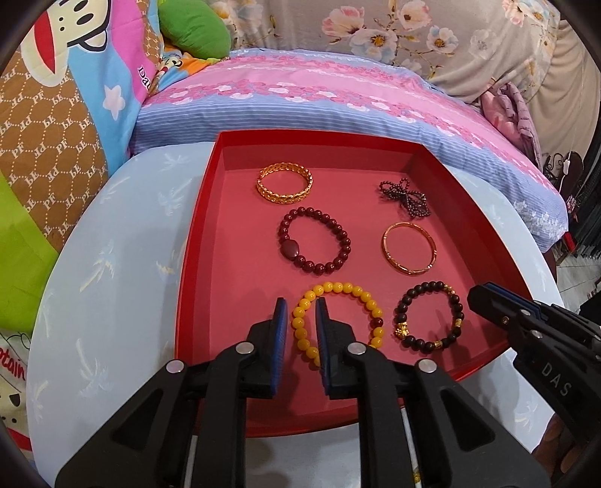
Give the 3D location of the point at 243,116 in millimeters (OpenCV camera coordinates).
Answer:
(-86, -191, 300)

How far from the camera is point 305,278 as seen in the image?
0.544 feet

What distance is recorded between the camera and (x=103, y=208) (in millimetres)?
190

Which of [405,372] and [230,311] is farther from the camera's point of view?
[230,311]

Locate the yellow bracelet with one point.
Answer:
[340,321]

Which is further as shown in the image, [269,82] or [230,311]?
[269,82]

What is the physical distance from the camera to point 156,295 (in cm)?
14.3

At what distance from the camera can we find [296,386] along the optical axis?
0.117 m

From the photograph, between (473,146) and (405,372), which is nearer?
(405,372)

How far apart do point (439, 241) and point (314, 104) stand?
0.883 feet

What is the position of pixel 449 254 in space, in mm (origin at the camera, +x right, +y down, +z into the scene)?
(146, 11, 194)

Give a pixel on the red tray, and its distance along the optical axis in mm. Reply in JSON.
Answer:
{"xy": [195, 240], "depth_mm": 126}

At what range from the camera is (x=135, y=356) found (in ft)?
0.369

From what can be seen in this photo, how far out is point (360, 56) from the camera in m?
0.775

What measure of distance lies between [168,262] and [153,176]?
0.138 metres

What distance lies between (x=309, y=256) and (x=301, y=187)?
0.084 meters

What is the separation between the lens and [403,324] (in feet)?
0.461

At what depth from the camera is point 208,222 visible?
16.0 cm

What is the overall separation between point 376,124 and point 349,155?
0.425 ft
